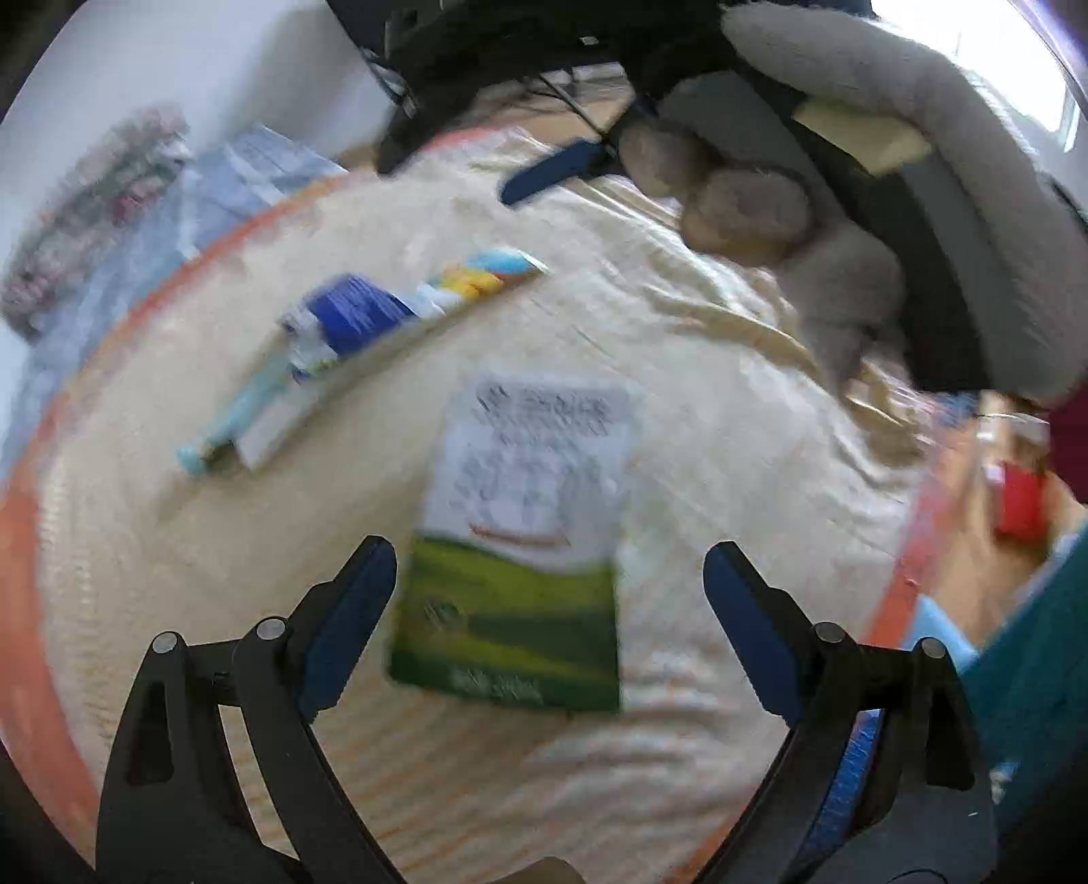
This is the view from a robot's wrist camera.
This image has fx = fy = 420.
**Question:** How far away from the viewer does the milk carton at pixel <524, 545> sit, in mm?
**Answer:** I'd say 153 mm.

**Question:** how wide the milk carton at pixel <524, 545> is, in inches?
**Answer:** Somewhere near 3 in.

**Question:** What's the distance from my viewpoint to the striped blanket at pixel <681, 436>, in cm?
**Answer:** Its depth is about 18 cm.

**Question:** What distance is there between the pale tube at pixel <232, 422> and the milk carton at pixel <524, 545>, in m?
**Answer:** I'd say 0.16 m.

